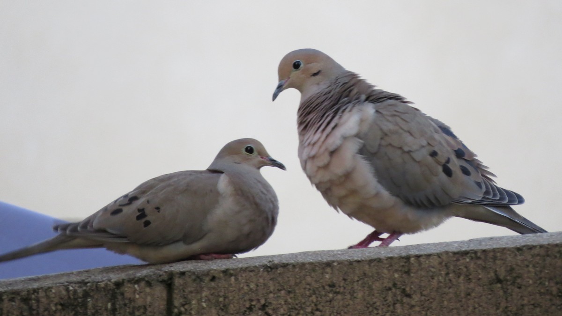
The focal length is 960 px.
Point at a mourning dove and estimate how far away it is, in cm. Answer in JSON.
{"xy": [388, 157], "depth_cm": 69.8}
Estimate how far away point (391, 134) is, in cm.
70.1
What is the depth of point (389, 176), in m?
0.696
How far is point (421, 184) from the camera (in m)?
0.698
